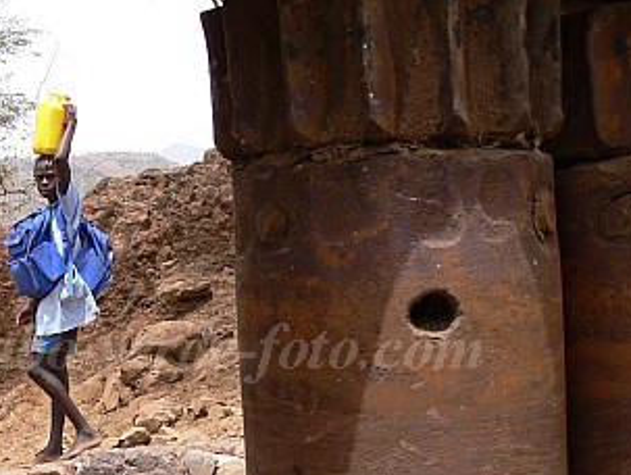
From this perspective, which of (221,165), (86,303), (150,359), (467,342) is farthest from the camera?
(221,165)

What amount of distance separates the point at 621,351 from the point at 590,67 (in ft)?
1.88

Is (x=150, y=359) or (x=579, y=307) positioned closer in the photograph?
(x=579, y=307)

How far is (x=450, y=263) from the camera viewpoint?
8.33 ft

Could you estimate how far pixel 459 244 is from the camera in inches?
100

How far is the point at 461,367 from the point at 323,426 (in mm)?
271

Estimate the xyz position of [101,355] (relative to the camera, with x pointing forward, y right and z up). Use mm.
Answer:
(11794, -1868, -1022)

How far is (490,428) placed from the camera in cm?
253

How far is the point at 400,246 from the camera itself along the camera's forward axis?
2.53 m

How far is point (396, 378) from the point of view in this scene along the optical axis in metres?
2.50

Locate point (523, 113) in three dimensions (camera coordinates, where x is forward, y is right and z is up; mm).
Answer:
(2627, 382, 227)

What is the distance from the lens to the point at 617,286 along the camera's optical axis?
285cm

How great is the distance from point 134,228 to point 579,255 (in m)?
10.0

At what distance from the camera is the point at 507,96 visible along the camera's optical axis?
2.61 m

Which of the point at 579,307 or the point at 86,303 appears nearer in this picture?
the point at 579,307

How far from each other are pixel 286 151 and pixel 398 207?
0.25 m

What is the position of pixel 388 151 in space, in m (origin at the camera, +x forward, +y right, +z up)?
(2.55, 0.13, 0.16)

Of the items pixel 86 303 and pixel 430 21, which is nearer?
pixel 430 21

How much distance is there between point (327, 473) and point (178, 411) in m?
7.01

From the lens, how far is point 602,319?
2.86 m

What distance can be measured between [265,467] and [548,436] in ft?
1.77

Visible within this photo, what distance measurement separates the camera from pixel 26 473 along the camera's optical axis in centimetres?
725

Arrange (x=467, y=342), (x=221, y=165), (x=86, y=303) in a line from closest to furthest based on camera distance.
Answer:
(x=467, y=342), (x=86, y=303), (x=221, y=165)
